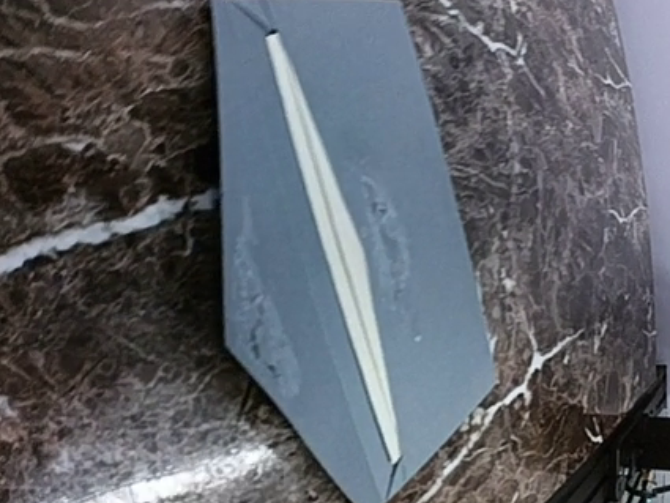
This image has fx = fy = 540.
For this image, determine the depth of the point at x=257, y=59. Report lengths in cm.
19.2 cm
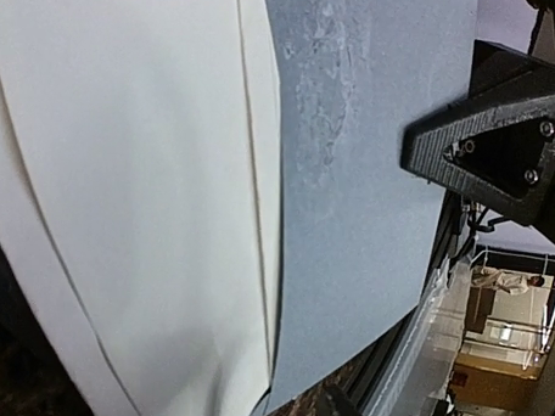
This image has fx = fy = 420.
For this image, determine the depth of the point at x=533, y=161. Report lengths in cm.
14.8 cm
